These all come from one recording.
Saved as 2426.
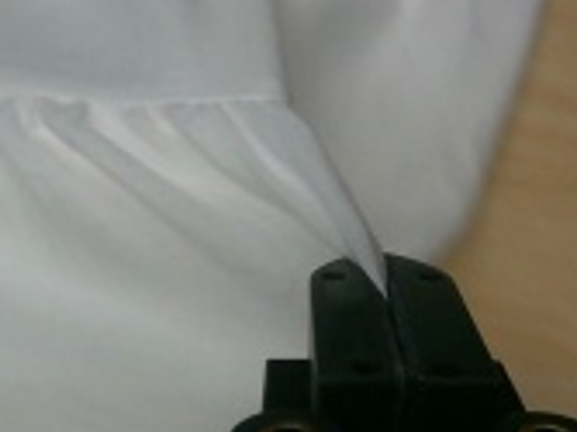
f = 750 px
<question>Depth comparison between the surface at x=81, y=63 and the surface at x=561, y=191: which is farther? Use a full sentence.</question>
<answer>Of the surface at x=81, y=63 and the surface at x=561, y=191, the more distant from the viewpoint is the surface at x=81, y=63.</answer>
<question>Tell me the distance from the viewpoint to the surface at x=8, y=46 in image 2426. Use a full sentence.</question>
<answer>The distance between the lens and the surface at x=8, y=46 in image 2426 is 28.8cm.</answer>
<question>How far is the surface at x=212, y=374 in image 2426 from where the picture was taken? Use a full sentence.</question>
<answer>In camera coordinates, the surface at x=212, y=374 in image 2426 has a depth of 19.8cm.</answer>
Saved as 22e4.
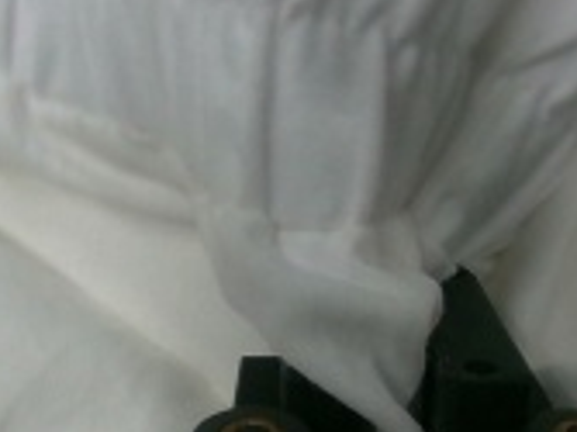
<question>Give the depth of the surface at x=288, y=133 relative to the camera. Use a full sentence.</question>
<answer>The distance from the camera to the surface at x=288, y=133 is 9.9cm.</answer>
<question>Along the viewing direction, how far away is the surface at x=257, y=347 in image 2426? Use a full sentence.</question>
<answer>The camera sees the surface at x=257, y=347 in image 2426 at a depth of 20.1cm.</answer>
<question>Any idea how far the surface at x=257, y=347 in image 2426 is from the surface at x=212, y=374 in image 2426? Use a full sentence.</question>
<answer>A string stretched from the surface at x=257, y=347 in image 2426 to the surface at x=212, y=374 in image 2426 would measure 1.4cm.</answer>
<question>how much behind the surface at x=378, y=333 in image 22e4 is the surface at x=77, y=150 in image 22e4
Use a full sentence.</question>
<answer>Subtracting the depth of the surface at x=378, y=333 in image 22e4 from that of the surface at x=77, y=150 in image 22e4 gives 5.6cm.</answer>
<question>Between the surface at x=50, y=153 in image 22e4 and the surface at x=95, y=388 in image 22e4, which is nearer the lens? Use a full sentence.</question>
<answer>Checking the surface at x=95, y=388 in image 22e4 against the surface at x=50, y=153 in image 22e4, the one with less depth is the surface at x=95, y=388 in image 22e4.</answer>
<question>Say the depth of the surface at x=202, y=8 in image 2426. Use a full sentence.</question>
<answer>Relative to the camera, the surface at x=202, y=8 in image 2426 sits at a depth of 28.5cm.</answer>
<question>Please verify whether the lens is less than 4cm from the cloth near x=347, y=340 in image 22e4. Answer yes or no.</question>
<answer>no</answer>
